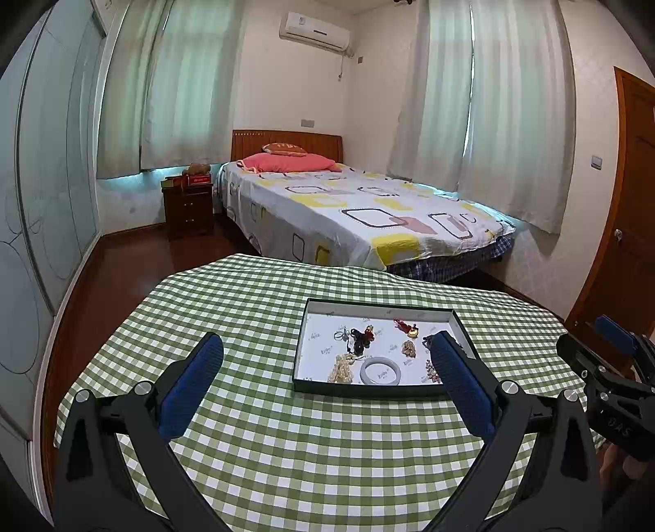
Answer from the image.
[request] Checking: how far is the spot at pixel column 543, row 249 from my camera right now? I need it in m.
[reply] 1.309 m
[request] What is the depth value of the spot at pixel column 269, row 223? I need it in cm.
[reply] 129.8 cm
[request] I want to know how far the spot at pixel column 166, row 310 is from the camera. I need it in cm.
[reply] 46.5 cm
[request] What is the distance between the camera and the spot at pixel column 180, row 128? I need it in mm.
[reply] 1787 mm
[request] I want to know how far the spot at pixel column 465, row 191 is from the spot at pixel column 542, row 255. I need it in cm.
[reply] 79.5 cm
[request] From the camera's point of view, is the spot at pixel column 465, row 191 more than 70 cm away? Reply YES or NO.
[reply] YES
